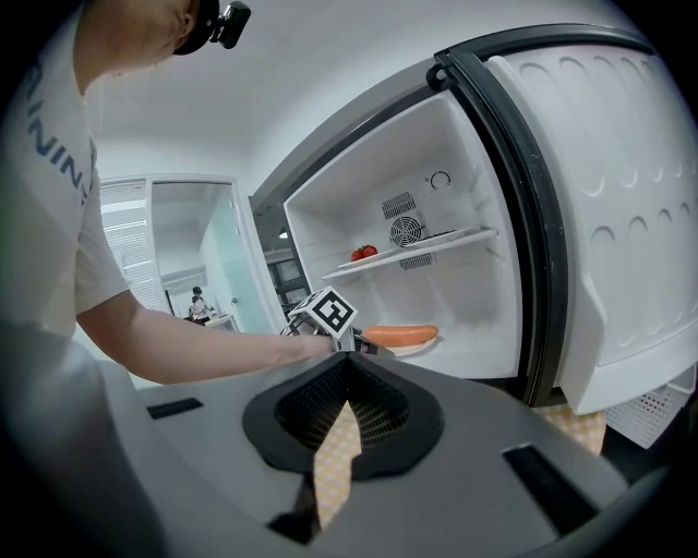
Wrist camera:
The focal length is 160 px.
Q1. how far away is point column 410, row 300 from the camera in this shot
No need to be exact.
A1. 43 centimetres from the camera.

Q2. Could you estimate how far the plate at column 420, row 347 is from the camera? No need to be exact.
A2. I'd say 31 centimetres.

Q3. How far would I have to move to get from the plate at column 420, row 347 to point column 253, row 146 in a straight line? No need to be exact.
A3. About 238 centimetres.

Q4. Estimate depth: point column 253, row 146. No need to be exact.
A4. Somewhere near 146 centimetres.

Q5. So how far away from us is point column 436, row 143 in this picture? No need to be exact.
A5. That's 21 centimetres.

